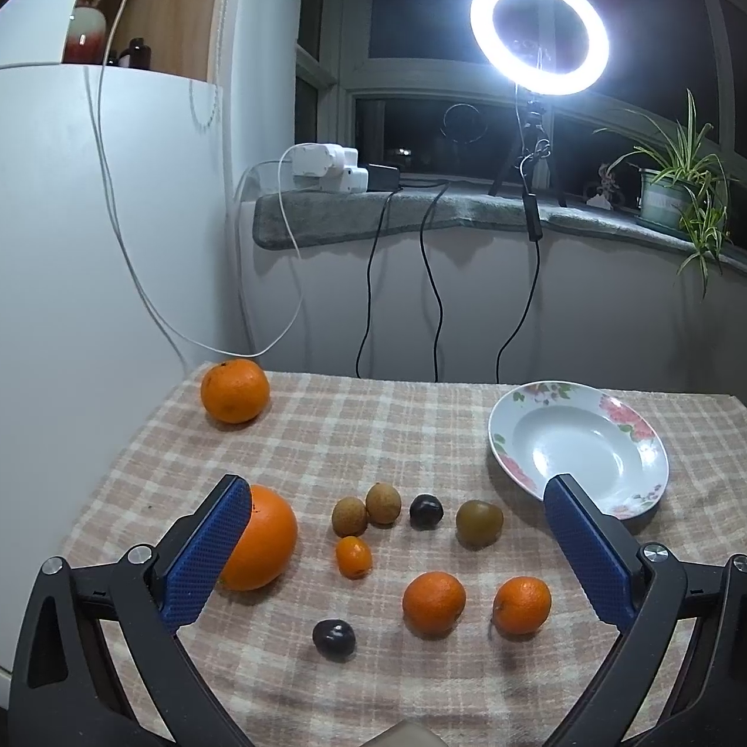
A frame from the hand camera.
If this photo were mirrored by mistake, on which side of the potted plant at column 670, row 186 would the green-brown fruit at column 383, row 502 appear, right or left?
right
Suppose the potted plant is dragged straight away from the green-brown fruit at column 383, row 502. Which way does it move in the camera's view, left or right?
right
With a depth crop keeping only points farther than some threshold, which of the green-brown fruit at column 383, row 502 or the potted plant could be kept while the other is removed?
the potted plant
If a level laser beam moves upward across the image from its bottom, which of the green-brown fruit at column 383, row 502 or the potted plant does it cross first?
the green-brown fruit
